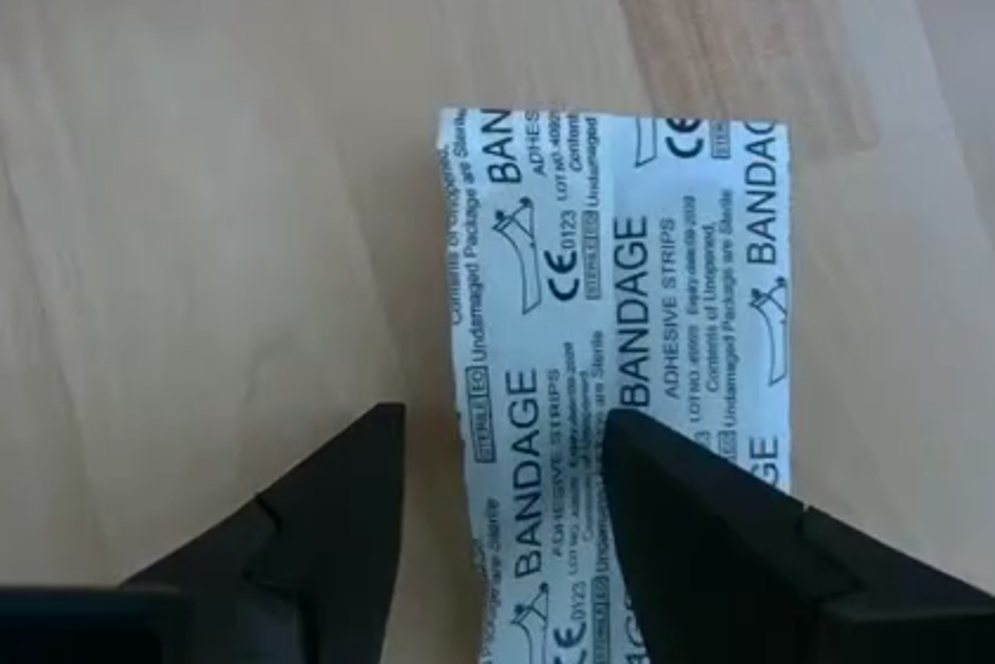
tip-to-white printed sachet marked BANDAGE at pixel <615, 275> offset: right: 1.5 centimetres; up: 2.3 centimetres; forward: 0.5 centimetres
